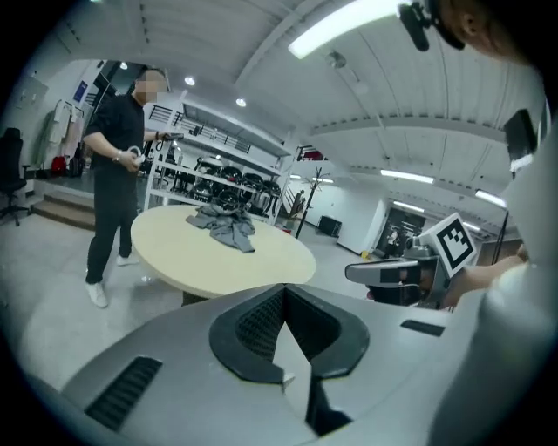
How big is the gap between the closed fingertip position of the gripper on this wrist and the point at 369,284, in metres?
0.133

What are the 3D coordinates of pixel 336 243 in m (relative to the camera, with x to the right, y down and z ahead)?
(2.279, 0.916, 5.110)

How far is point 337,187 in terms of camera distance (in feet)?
17.459

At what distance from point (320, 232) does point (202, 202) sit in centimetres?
442.2

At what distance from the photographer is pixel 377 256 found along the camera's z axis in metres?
5.072

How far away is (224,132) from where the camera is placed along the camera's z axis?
1918mm

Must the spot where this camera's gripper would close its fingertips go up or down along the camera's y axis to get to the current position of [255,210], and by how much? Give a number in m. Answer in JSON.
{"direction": "up", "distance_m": 0.233}

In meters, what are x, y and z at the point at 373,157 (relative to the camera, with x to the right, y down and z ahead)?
(2.342, -1.614, 2.712)

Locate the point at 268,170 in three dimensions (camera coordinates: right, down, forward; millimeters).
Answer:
(-187, -834, 2063)

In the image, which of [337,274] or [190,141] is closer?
[190,141]

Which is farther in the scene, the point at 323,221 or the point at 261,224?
the point at 323,221

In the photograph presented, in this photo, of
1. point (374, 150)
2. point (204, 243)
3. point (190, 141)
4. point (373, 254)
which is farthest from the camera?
point (373, 254)

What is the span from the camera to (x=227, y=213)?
2.479 feet

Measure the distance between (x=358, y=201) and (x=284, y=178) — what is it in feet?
11.875

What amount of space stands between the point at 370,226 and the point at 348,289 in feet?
10.890

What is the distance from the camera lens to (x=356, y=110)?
1.594 metres

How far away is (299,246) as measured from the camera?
2.791 feet

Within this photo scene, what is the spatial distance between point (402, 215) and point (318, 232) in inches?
160.50

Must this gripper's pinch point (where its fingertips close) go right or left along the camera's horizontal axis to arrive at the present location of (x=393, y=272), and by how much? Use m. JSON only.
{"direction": "right", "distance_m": 0.143}

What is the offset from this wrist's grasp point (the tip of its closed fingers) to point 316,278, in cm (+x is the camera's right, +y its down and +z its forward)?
(56.8, 87.4, 188.1)

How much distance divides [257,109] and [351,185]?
4369mm

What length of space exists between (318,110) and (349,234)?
4303mm

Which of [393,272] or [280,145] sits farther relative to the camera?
[280,145]

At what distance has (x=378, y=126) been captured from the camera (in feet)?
5.006

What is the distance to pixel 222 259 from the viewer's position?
430 millimetres

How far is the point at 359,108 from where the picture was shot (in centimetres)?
152.0

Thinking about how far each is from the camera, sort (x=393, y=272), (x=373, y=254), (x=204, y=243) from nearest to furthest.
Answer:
(x=393, y=272)
(x=204, y=243)
(x=373, y=254)
